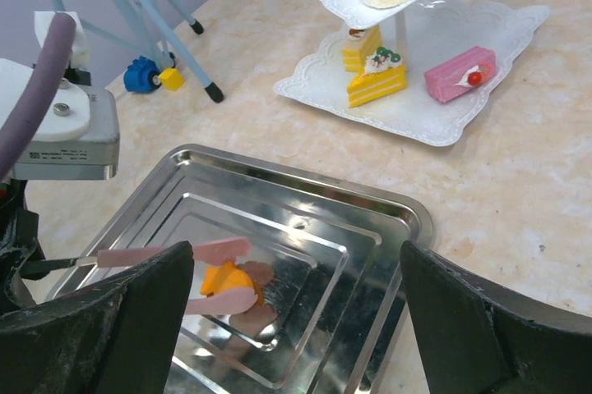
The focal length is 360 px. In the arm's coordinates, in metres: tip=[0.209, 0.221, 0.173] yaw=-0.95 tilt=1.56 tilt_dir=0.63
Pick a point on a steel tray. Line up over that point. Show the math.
Steel tray: at (326, 226)
Going straight down, the gripper lands at: (359, 356)
Gap right in the picture ≈ -0.020 m
Gap up in the picture ≈ 0.120 m
Picture right, in the arm's axes = (cos(yaw), sin(yaw)) = (cos(-0.95), sin(-0.95)) = (0.582, -0.813)
Picture up, in the arm's axes = (-sin(yaw), cos(yaw)) = (0.813, 0.582)
Move = gap right * picture right + gap up * picture up = -0.020 * (0.582, -0.813) + 0.120 * (0.813, 0.582) = (0.086, 0.086) m
New position = tip + move = (0.209, 0.221) + (0.086, 0.086) = (0.295, 0.307) m
Distance to move = sqrt(0.086^2 + 0.086^2) = 0.122 m
Lined up before the move (within 0.02 m)? 0.122 >= 0.02, so no
